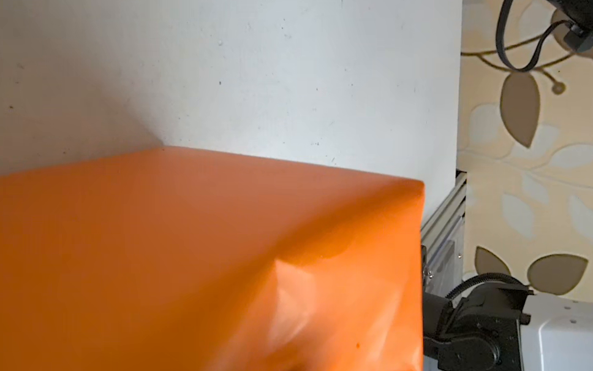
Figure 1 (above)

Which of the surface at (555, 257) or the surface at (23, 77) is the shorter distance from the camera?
the surface at (23, 77)
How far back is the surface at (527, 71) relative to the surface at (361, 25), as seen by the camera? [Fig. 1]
about 23.4 cm
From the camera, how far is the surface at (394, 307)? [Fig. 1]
about 11.7 cm
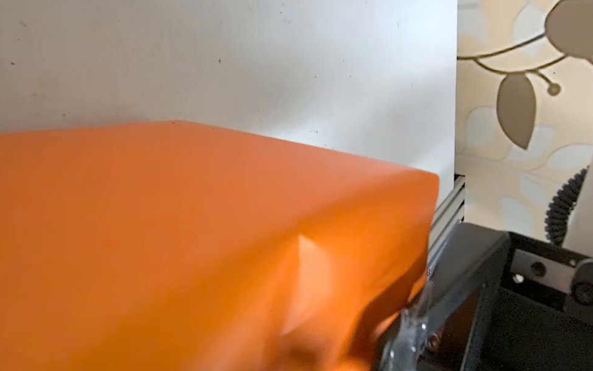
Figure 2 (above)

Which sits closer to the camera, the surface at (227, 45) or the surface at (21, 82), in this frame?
the surface at (21, 82)
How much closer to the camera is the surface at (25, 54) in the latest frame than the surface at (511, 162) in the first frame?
47.0 cm
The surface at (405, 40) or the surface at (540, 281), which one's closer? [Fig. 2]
the surface at (540, 281)
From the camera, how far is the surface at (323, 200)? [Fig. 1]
about 11.4 cm
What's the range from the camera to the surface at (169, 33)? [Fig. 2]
about 20.7 cm
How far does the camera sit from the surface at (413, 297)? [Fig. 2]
about 11.7 cm
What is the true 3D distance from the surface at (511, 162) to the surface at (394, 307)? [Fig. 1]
about 61.0 cm
